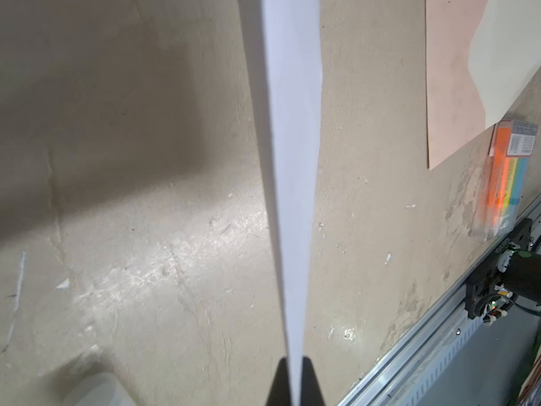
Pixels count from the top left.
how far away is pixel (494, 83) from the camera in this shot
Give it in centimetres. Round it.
30 cm
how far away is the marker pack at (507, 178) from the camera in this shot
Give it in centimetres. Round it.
34 cm
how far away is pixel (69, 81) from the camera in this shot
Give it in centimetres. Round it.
12 cm
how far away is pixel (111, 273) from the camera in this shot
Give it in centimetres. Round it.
14 cm
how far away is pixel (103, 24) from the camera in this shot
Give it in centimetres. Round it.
12 cm
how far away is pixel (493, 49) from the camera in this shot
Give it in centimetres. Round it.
28 cm
